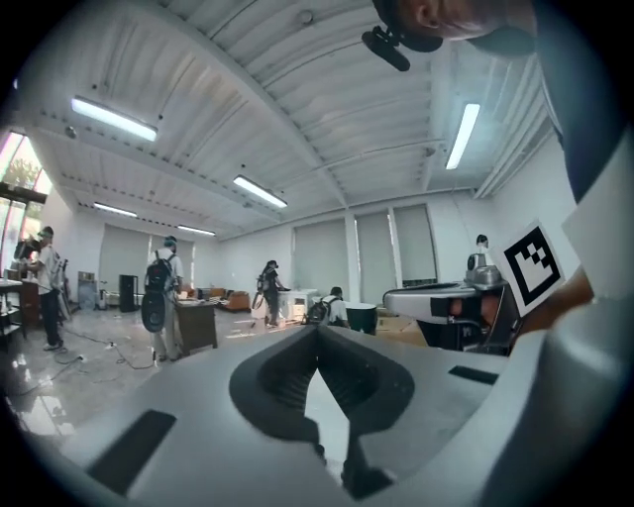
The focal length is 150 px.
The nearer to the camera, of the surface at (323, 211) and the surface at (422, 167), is the surface at (422, 167).
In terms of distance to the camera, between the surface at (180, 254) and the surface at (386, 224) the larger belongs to the surface at (180, 254).
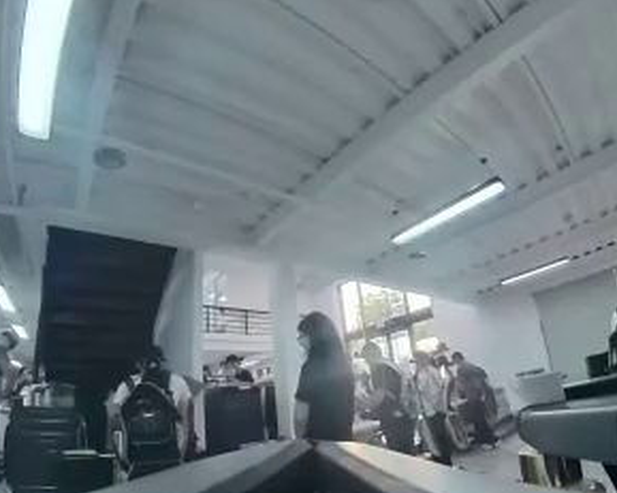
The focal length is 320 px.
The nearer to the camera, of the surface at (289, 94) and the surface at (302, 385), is the surface at (302, 385).
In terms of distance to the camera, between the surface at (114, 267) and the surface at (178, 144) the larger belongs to the surface at (114, 267).
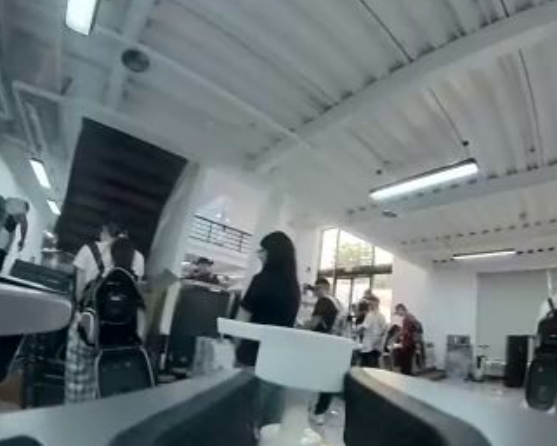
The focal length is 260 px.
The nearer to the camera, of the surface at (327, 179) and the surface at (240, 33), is the surface at (240, 33).
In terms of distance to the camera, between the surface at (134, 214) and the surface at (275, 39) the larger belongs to the surface at (134, 214).
